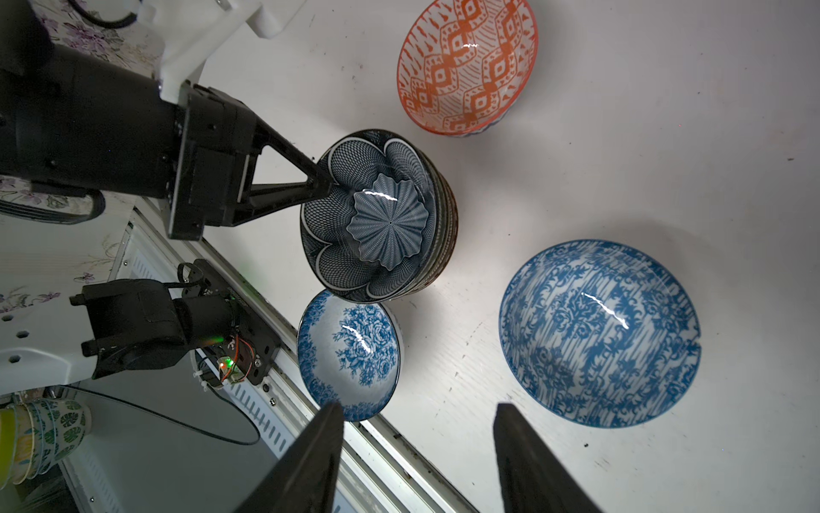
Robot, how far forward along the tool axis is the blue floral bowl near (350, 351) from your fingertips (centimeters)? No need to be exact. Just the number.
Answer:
18
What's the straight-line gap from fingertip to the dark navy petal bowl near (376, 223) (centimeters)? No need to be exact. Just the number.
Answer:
17
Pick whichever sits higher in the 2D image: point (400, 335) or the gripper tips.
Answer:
point (400, 335)
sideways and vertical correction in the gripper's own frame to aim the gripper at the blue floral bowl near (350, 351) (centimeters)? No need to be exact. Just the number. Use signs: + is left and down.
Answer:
[7, 14]
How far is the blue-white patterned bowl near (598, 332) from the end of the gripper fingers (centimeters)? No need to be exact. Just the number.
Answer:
20
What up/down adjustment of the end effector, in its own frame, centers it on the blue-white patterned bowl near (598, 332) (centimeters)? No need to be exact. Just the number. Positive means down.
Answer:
7
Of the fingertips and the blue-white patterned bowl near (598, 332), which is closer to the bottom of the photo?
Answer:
the fingertips
